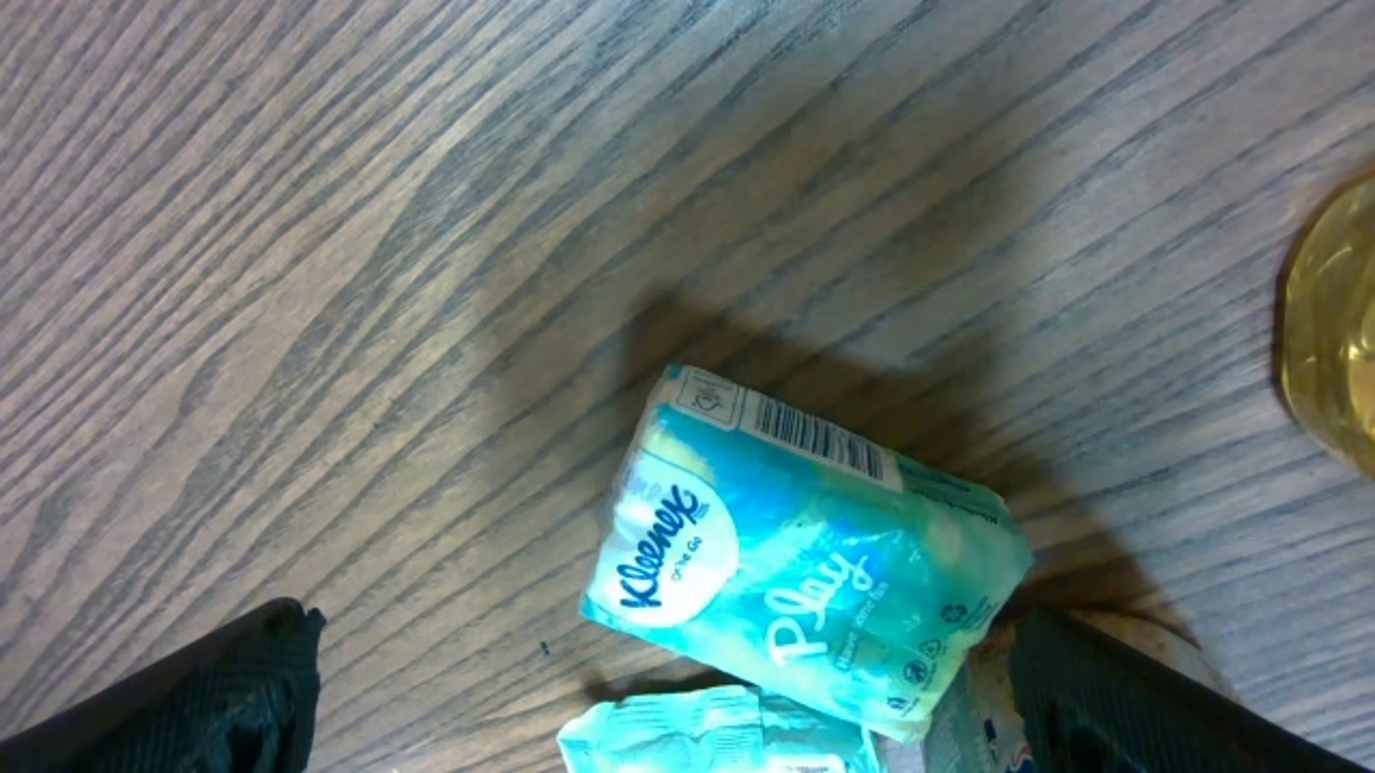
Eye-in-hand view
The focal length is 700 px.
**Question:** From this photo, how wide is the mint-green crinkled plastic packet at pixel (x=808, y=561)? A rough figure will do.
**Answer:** approx. 7 centimeters

